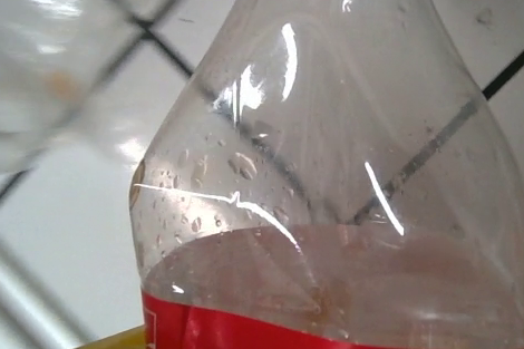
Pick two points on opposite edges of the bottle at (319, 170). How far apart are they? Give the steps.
Actual span ≈ 13.0 cm
Endpoints: (137, 170), (516, 170)
Apparent span = 516 - 137 = 379 px
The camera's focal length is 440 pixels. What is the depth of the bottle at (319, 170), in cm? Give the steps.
Depth = focal length × actual span / apparent span = 440 × 13.0 / 379 = 15.1 cm
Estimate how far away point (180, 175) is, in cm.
15.0
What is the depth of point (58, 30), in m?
0.16
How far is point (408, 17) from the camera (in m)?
0.14
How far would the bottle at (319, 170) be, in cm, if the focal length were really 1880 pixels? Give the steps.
Depth = focal length × actual span / apparent span = 1880 × 13.0 / 379 = 64.5 cm
